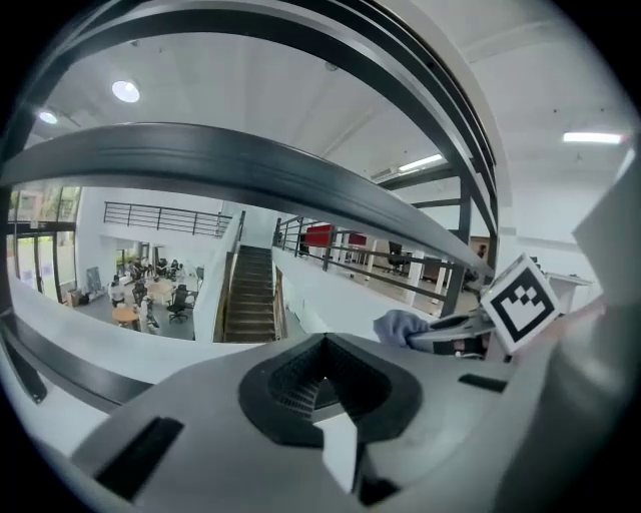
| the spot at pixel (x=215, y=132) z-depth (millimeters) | 194 |
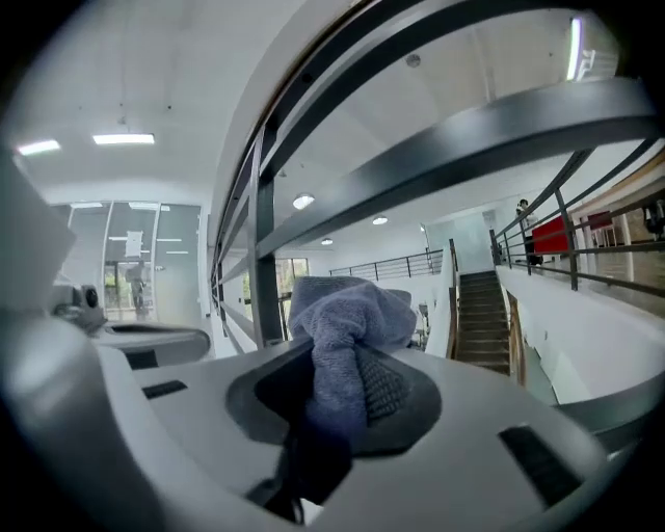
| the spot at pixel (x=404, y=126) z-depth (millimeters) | 2797 |
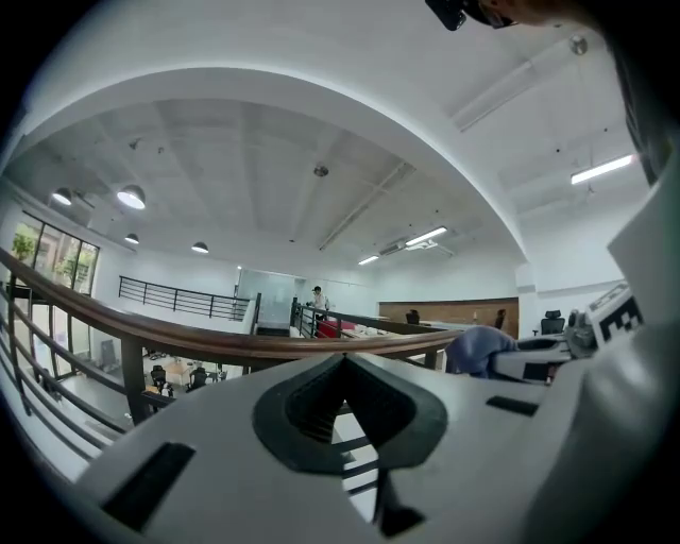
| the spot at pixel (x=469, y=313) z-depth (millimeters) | 3743 |
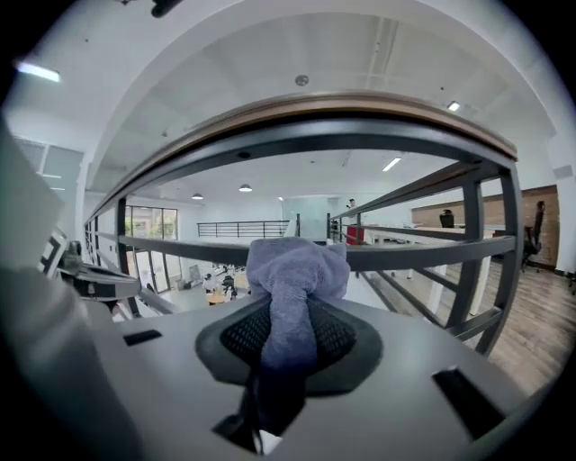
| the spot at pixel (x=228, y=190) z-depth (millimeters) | 7215 |
